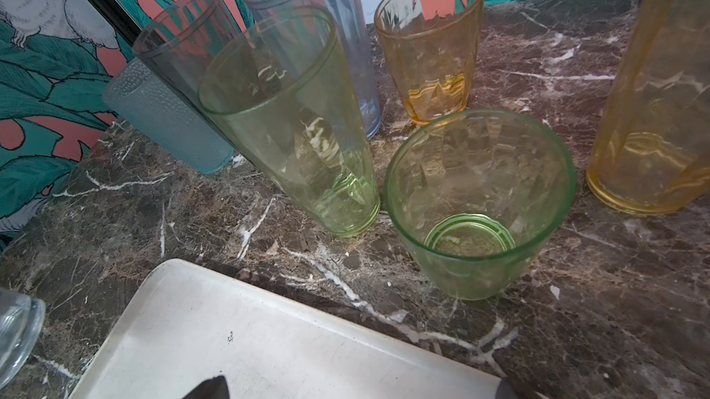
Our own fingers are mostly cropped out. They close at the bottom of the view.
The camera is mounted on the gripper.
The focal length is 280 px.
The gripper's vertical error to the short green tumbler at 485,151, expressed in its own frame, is 55 millimetres up.
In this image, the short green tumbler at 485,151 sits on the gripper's right.
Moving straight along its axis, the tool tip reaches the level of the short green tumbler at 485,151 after 105 millimetres.
